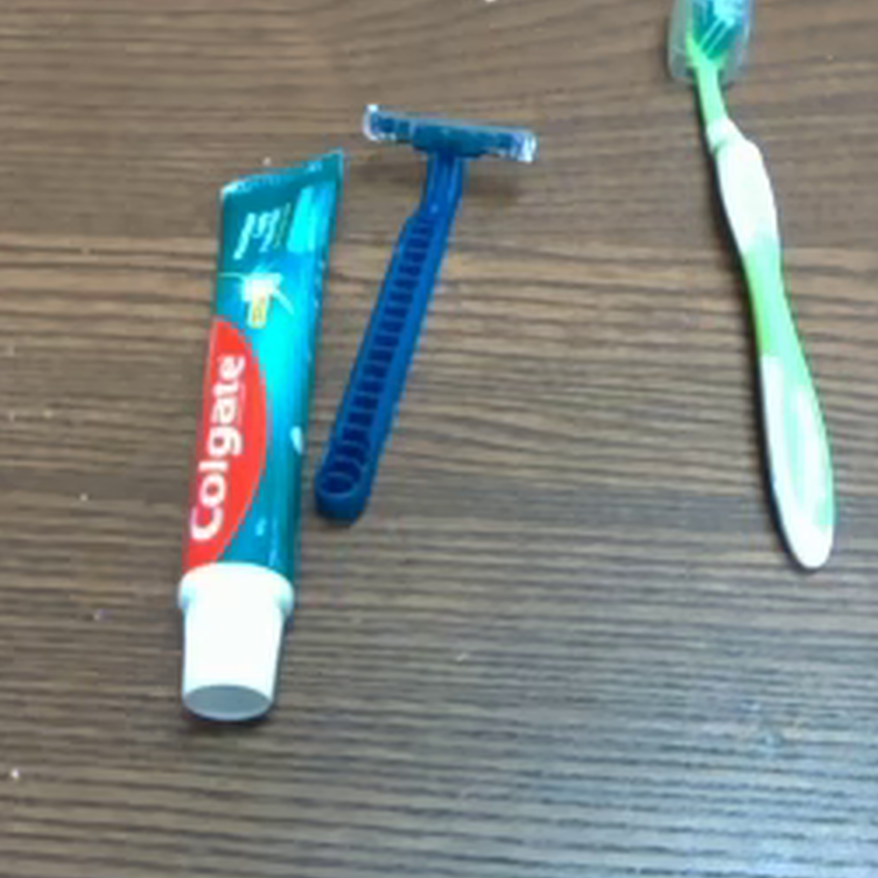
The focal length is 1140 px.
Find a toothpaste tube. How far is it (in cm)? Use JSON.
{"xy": [278, 208], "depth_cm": 26.8}
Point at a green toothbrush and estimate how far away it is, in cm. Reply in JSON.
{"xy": [708, 50], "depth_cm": 31.0}
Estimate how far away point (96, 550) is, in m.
0.230
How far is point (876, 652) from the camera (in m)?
0.217
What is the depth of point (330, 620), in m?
0.221
